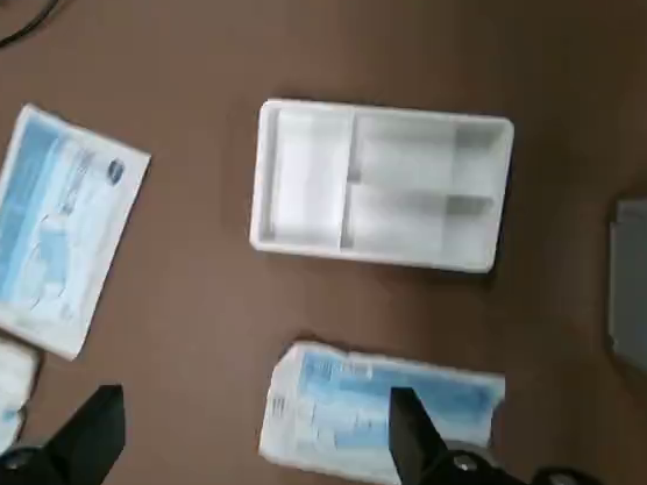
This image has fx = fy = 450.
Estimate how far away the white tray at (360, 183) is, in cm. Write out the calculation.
Actual size ≈ 23.6 cm
Edges: (256, 175), (503, 196)
Apparent size = √((503 - 256)² + (196 - 175)²) = 248 px
Distance = focal length · actual size / apparent size = 450 · 23.6 / 248 = 42.8 cm
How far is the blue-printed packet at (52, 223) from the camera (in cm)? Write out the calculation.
Actual size ≈ 24.4 cm
Edges: (13, 333), (86, 131)
Apparent size = √((86 - 13)² + (333 - 131)²) = 215 px
Distance = focal length · actual size / apparent size = 450 · 24.4 / 215 = 51.1 cm
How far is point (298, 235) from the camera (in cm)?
47.2
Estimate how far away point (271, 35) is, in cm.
45.0
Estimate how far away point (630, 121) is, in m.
0.43
